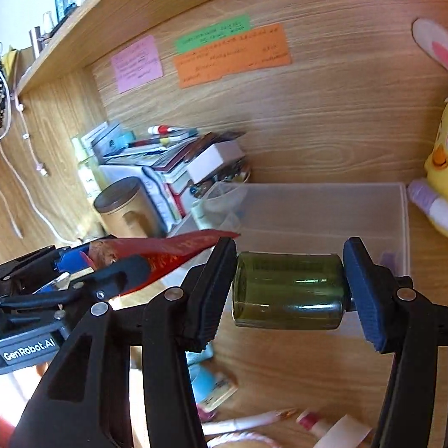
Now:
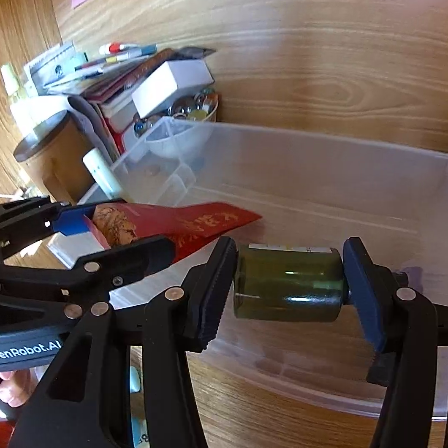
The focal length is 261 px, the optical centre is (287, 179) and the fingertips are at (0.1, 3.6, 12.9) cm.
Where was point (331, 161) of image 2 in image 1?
[330, 200]
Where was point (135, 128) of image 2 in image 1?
[191, 191]
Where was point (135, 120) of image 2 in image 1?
[189, 185]
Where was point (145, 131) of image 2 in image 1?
[203, 192]
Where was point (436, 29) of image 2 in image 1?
[391, 99]
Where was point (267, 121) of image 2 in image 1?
[286, 180]
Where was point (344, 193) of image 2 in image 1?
[342, 220]
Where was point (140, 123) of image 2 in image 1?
[195, 187]
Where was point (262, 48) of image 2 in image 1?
[277, 130]
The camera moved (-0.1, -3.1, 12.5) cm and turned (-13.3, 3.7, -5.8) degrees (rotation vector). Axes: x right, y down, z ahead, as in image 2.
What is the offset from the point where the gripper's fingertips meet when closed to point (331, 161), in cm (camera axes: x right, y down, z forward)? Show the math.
Match in image 1: (330, 200)
Lens distortion: small
Corrected for the turn = (330, 200) rotated by (13.3, -3.7, 5.8) degrees = (314, 143)
Disparity in y = 143 − 161 = -18 px
Pixels from centre = 143 − 179 = -36 px
Depth = (focal length × move down − pixels from centre × move ahead) / disparity = (261 × (-3.1) − (-36) × 12.5) / (-18) = (-809.1 − (-450)) / (-18) = -359.1 / (-18) = 20.0 cm
Right of the camera = (x − centre x) × depth / focal length = (331 − 287) × 20.0 / 261 = 3.4 cm
Down from the camera = (y − centre y) × depth / focal length = (161 − 179) × 20.0 / 261 = -1.4 cm
Offset = (right, down, depth) − fingertips = (3.4, -1.4, 20.0) − (0.1, 3.6, 12.9) = (3.3, -5.0, 7.1) cm
Between the fingers? no
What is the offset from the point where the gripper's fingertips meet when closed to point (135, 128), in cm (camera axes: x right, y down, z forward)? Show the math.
Match in image 1: (191, 191)
Lens distortion: too large to triangulate
Depth ≈ 27.2 cm
Right of the camera ≈ -18.3 cm
Down from the camera ≈ -6.1 cm
Offset = (right, down, depth) − fingertips = (-18.3, -6.1, 27.2) − (0.1, 3.6, 12.9) = (-18.4, -9.7, 14.3) cm
Between the fingers? no
